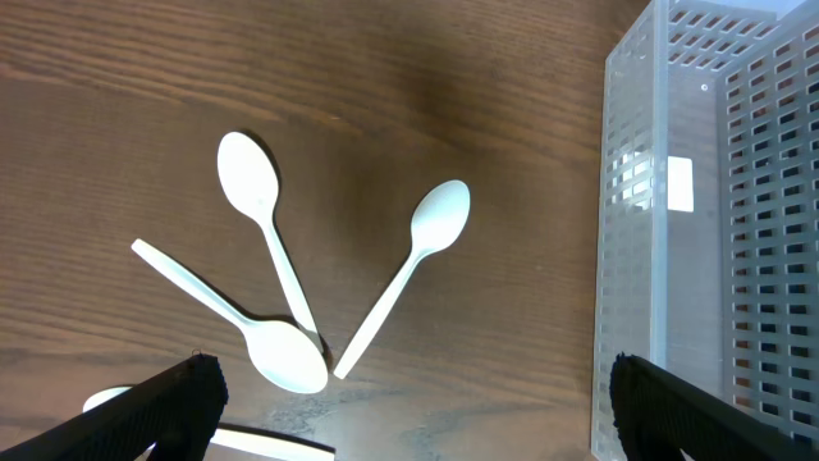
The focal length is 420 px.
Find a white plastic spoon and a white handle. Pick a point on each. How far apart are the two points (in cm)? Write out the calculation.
White plastic spoon: at (442, 211), depth ≈ 31.4 cm
White handle: at (169, 268), depth ≈ 29.1 cm
Gap in the image plane ≈ 19.8 cm
Depth gap = 31.4 - 29.1 = 2.3 cm
Total distance = √(gap in the image plane² + depth gap²) = √(19.8² + 2.3²) = 19.9 cm
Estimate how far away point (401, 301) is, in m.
0.304
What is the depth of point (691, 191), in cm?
33.7
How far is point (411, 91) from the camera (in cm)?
33.1
